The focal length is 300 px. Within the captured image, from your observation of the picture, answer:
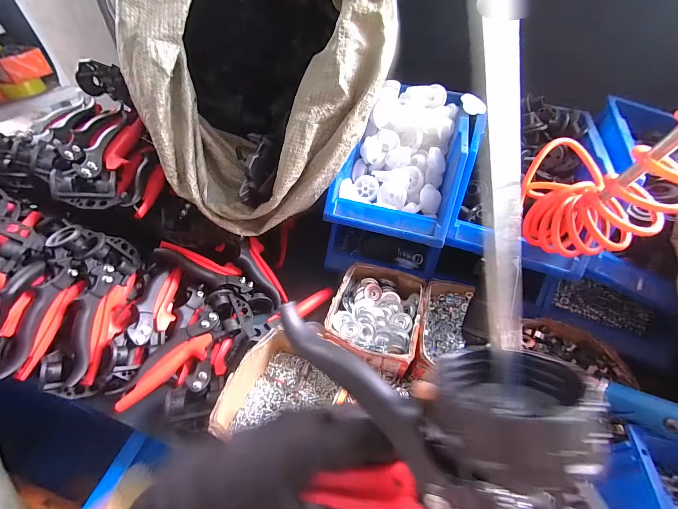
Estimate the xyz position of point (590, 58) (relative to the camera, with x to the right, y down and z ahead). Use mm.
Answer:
(545, -424, 650)

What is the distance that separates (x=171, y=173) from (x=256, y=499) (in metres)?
0.435

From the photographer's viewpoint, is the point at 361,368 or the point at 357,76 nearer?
the point at 361,368

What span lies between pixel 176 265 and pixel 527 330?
1.959 feet

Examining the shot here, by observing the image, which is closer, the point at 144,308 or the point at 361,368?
the point at 361,368

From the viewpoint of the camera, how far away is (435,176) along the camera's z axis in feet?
1.757

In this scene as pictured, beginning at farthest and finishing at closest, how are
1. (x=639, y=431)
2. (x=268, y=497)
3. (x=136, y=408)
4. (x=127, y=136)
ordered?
(x=127, y=136)
(x=136, y=408)
(x=639, y=431)
(x=268, y=497)

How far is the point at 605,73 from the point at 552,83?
0.110m

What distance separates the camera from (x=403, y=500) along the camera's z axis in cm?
18.0

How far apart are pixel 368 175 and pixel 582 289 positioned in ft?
1.457

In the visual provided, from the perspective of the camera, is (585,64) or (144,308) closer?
(144,308)

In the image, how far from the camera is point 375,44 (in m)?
0.368

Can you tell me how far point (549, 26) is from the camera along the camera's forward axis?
2.313 feet

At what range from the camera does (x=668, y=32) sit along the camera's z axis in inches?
21.11

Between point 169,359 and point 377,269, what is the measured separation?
351 millimetres

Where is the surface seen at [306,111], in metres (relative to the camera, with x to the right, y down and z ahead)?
(-0.043, -0.185, 0.388)

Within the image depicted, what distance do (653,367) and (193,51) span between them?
0.919 metres

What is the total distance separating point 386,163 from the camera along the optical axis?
1.904 ft

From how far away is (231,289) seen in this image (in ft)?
1.681

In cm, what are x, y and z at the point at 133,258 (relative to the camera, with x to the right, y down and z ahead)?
(-33.2, 0.7, 48.4)

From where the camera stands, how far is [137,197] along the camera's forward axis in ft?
1.540

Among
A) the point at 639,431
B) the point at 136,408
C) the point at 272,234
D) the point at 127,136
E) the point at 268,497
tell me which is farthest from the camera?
the point at 272,234

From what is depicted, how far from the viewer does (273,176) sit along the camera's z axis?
1.378 ft
